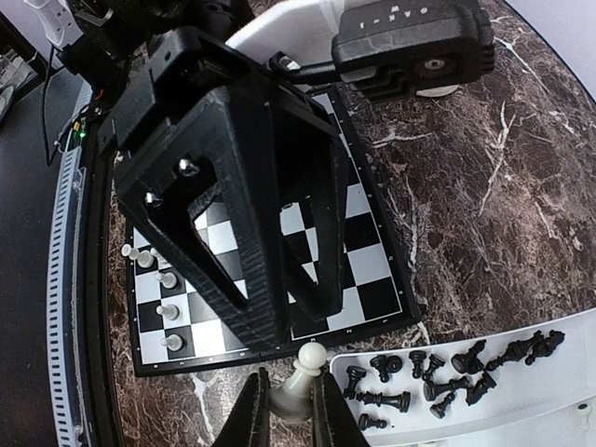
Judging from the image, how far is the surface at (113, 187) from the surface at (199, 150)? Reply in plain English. distance from the surface at (113, 187) to the surface at (199, 150) is roughly 37.9 centimeters
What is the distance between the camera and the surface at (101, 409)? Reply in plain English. The depth of the surface at (101, 409) is 28.5 centimeters.
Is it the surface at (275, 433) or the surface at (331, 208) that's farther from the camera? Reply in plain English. Of the surface at (275, 433) and the surface at (331, 208), the camera is farther from the surface at (331, 208).
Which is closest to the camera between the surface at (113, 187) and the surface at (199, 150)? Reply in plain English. Between the surface at (113, 187) and the surface at (199, 150), the one that comes first in depth is the surface at (199, 150).
